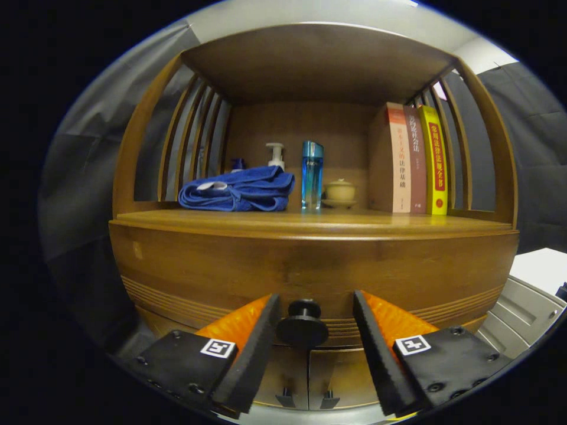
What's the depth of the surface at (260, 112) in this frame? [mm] 510 mm
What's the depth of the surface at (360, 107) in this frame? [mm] 464 mm
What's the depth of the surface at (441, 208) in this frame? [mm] 294 mm
